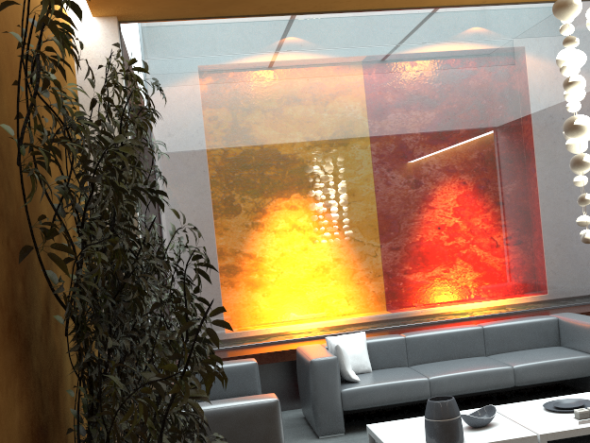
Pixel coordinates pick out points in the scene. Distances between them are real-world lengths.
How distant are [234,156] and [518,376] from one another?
3548 millimetres

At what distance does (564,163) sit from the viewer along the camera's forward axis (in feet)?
29.5

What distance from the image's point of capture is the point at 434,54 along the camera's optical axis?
348 inches

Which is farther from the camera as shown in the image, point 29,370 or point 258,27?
point 258,27

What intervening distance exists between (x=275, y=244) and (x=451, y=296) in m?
1.96

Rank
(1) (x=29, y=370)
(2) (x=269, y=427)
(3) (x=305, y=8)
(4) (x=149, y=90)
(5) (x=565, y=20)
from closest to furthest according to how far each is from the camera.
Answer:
(1) (x=29, y=370), (5) (x=565, y=20), (3) (x=305, y=8), (2) (x=269, y=427), (4) (x=149, y=90)

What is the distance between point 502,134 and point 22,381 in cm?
723

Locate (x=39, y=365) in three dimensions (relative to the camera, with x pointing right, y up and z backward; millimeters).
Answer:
(-825, -465, -2760)

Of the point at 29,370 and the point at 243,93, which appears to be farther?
the point at 243,93

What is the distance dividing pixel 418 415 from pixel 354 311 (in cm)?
167

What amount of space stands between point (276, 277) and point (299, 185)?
967mm

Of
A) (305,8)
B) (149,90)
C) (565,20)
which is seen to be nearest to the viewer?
(565,20)

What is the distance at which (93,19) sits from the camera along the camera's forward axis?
4.79 metres

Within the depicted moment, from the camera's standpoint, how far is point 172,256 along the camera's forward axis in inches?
332

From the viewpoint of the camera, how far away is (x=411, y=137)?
8769 mm

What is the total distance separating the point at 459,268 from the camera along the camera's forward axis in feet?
28.9

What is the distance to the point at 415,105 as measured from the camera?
879cm

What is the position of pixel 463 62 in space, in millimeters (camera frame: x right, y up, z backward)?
(1788, 1686, -8861)

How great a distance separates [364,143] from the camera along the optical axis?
8.70 metres

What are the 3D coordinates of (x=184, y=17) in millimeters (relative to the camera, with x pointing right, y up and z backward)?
(-633, 1177, -4948)

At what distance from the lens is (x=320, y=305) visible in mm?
8600

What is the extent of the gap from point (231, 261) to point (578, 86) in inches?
196
